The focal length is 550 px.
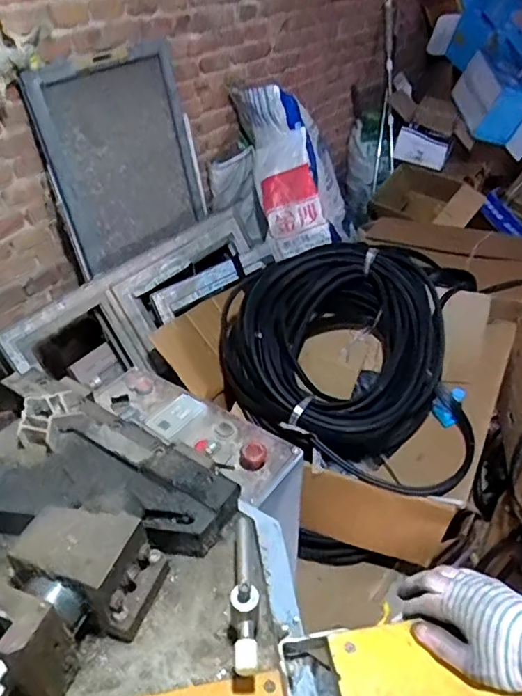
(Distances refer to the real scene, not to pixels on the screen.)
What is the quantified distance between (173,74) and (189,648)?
1762mm

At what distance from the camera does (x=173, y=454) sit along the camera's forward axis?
0.715 meters

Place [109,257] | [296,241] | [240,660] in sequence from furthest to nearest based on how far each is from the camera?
1. [296,241]
2. [109,257]
3. [240,660]

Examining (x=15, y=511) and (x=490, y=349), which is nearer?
(x=15, y=511)

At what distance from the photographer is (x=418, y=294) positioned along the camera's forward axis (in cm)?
159.3

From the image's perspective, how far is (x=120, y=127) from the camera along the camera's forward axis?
1.688 m

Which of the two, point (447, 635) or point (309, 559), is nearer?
point (447, 635)

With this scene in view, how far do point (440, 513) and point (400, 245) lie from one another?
3.812ft

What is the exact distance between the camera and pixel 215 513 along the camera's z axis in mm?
648

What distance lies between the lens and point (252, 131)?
2.191m

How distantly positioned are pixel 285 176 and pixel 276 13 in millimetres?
806

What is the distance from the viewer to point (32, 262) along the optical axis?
1.679m

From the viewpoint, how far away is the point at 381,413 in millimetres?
1485

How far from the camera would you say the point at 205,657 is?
565 millimetres

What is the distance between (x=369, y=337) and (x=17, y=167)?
1135 millimetres

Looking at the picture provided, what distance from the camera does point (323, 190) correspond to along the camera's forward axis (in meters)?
2.376

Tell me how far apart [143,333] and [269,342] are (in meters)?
0.433

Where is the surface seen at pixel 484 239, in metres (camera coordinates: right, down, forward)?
(0.844, -0.412, 2.086)

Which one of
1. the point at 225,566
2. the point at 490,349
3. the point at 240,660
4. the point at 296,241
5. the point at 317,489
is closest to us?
the point at 240,660

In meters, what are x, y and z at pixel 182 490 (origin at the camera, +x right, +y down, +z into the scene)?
(-0.096, 0.174, 0.673)

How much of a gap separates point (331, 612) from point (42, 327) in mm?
1160

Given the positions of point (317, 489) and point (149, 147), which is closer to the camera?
point (317, 489)

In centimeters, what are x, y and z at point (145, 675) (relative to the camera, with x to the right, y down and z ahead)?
(-11.6, 32.7, 55.0)
